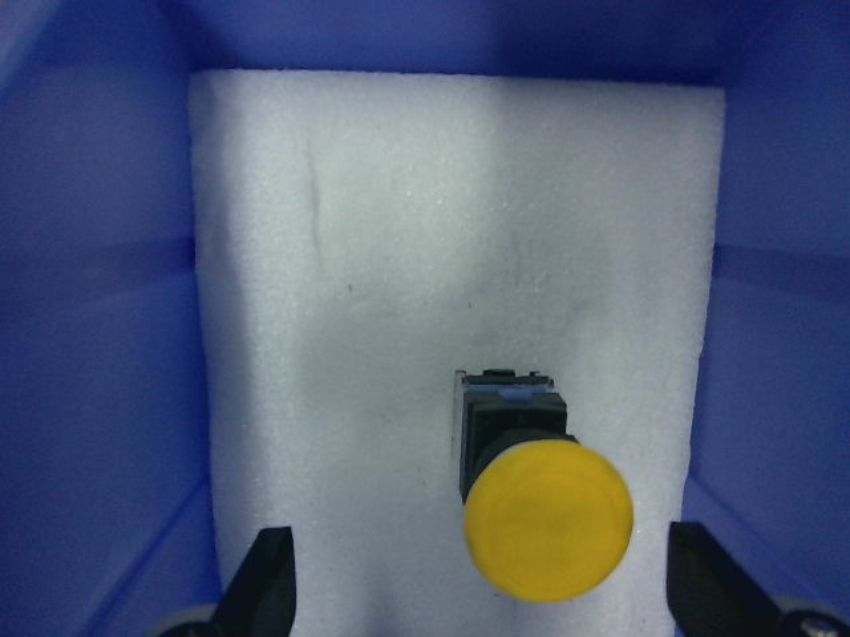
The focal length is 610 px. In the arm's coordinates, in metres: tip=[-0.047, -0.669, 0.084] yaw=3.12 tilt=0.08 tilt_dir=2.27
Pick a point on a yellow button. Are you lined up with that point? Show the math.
Yellow button: pixel (550, 503)
Spot straight below the gripper: (476, 541)
Gap right in the image: about 0.013 m
Gap up in the image: about 0.021 m
Image right, in the arm's axes = (cos(yaw), sin(yaw)) = (cos(3.12), sin(3.12)) = (-1.000, 0.022)
Image up, in the arm's axes = (-sin(yaw), cos(yaw)) = (-0.022, -1.000)
Move = gap right * image right + gap up * image up = 0.013 * (-1.000, 0.022) + 0.021 * (-0.022, -1.000) = (-0.013, -0.021) m
Target = tip + move = (-0.047, -0.669) + (-0.013, -0.021) = (-0.060, -0.690) m
Length of the move = sqrt((-0.013)^2 + (-0.021)^2) = 0.025 m
Lined up (within 0.02 m)? 0.025 >= 0.02, so no
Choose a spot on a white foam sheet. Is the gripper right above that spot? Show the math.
White foam sheet: pixel (405, 231)
Spot straight below the gripper: (476, 541)
Gap right in the image: about -0.017 m
Gap up in the image: about 0.079 m
Image right, in the arm's axes = (cos(yaw), sin(yaw)) = (cos(3.12), sin(3.12)) = (-1.000, 0.022)
Image up, in the arm's axes = (-sin(yaw), cos(yaw)) = (-0.022, -1.000)
Move = gap right * image right + gap up * image up = -0.017 * (-1.000, 0.022) + 0.079 * (-0.022, -1.000) = (0.015, -0.079) m
Target = tip + move = (-0.047, -0.669) + (0.015, -0.079) = (-0.032, -0.748) m
Length of the move = sqrt(0.015^2 + (-0.079)^2) = 0.080 m
Lined up (within 0.02 m)? 0.080 >= 0.02, so no
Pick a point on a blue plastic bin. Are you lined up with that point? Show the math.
Blue plastic bin: pixel (108, 527)
Spot straight below the gripper: (476, 541)
Gap right in the image: about -0.090 m
Gap up in the image: about 0.010 m
Image right, in the arm's axes = (cos(yaw), sin(yaw)) = (cos(3.12), sin(3.12)) = (-1.000, 0.022)
Image up, in the arm's axes = (-sin(yaw), cos(yaw)) = (-0.022, -1.000)
Move = gap right * image right + gap up * image up = -0.090 * (-1.000, 0.022) + 0.010 * (-0.022, -1.000) = (0.090, -0.012) m
Target = tip + move = (-0.047, -0.669) + (0.090, -0.012) = (0.043, -0.681) m
Length of the move = sqrt(0.090^2 + (-0.012)^2) = 0.091 m
Lined up (within 0.02 m)? 0.091 >= 0.02, so no
